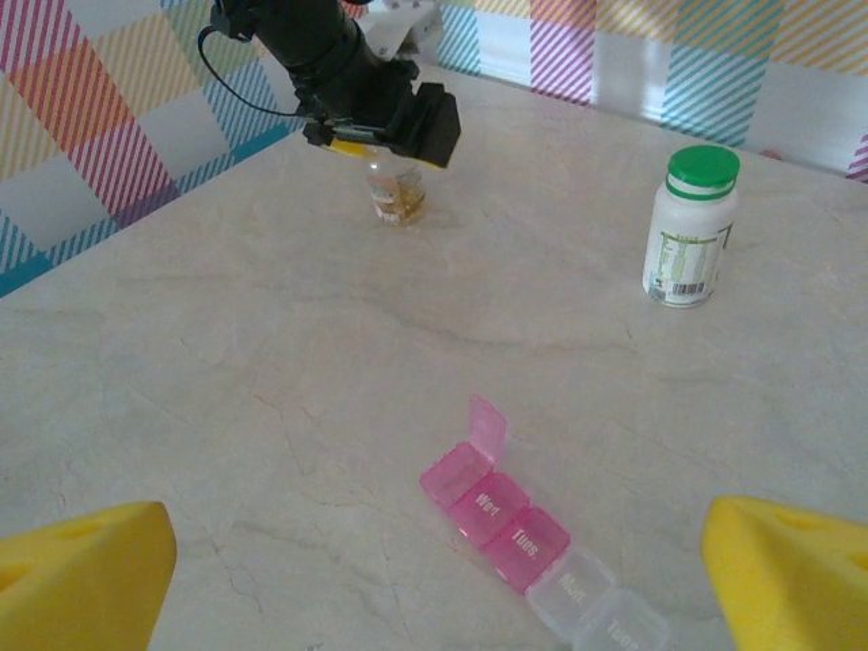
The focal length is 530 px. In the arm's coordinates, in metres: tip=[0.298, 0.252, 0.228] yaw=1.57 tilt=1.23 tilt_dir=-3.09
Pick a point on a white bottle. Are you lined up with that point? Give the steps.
White bottle: pixel (697, 197)
Spot straight below the gripper: below the picture
Gap right in the picture ≈ 0.147 m
Gap up in the picture ≈ 0.241 m
Picture right, in the arm's axes = (cos(yaw), sin(yaw)) = (cos(1.57), sin(1.57)) = (0.001, 1.000)
Picture up, in the arm's axes = (-sin(yaw), cos(yaw)) = (-1.000, 0.001)
Move = gap right × picture right + gap up × picture up = 0.147 × (0.001, 1.000) + 0.241 × (-1.000, 0.001) = (-0.241, 0.147) m
Goal = tip + move = (0.298, 0.252) + (-0.241, 0.147) = (0.057, 0.399) m
Length of the move = √((-0.241)² + 0.147²) = 0.282 m
Lined up (within 0.02 m)? 0.282 ≥ 0.02, so no
